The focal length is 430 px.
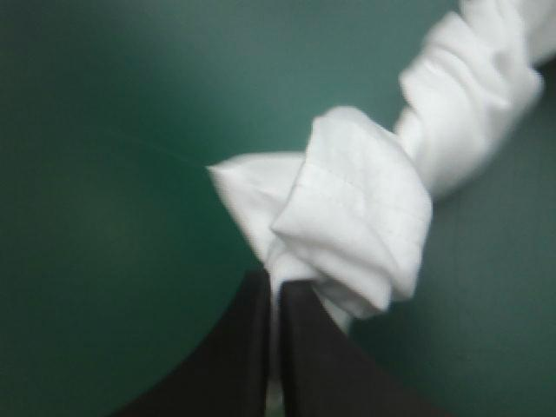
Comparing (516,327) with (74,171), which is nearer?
(516,327)

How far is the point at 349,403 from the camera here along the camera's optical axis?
0.061m

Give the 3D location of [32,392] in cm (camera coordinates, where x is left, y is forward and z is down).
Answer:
(21.1, 37.9, 17.9)

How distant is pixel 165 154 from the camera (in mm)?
377

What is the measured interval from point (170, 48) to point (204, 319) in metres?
0.238

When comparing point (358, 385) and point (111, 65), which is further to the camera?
point (111, 65)

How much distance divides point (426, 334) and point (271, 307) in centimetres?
23.9

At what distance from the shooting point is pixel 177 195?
14.54 inches

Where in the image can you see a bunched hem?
[356,218]

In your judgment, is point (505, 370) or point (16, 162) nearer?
point (505, 370)

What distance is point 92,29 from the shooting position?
0.410 meters

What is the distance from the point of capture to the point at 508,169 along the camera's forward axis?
30.5 cm

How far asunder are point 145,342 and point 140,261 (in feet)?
0.218

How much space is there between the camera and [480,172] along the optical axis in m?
0.309

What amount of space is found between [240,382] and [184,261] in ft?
0.994

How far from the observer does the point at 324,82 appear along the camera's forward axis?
13.63 inches

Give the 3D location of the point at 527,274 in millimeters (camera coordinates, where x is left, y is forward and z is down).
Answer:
(-172, 295, 60)

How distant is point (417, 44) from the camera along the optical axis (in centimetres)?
33.0
